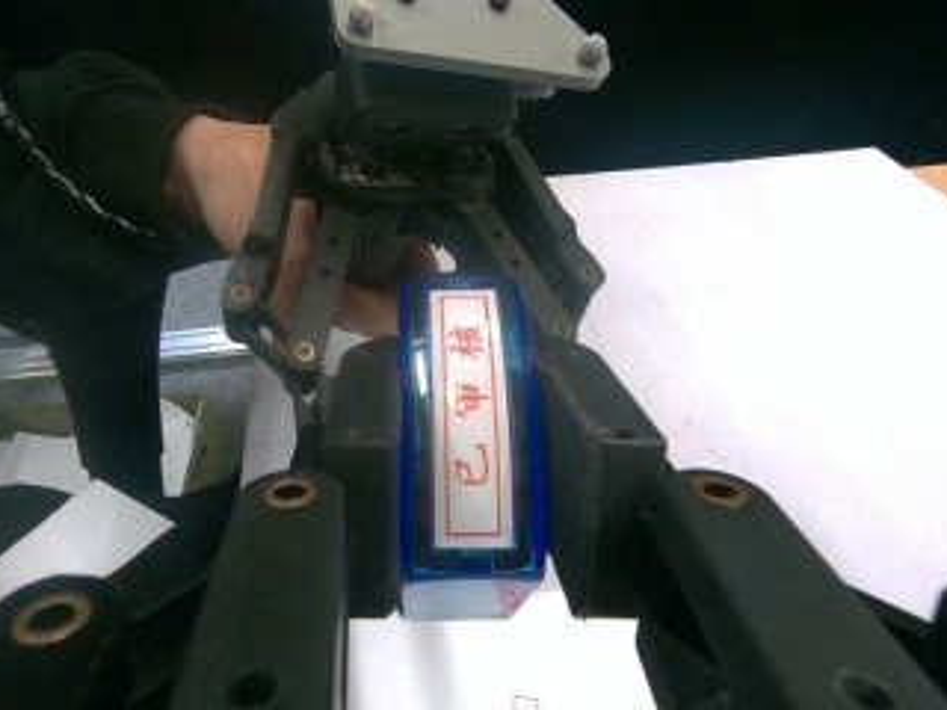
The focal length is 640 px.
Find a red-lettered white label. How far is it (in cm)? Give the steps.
Pixel: (466, 353)
Opposite edges: (465, 290), (475, 544)
Apparent span = sqrt((475 - 465)^2 + (544 - 290)^2) = 254 px
Physical span: about 3.6 cm
Distance from the camera = focal length * physical span / apparent span = 640 * 3.6 / 254 = 9.1 cm
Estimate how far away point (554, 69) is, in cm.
13.9
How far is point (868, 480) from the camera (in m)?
0.293
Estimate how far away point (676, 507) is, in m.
0.069
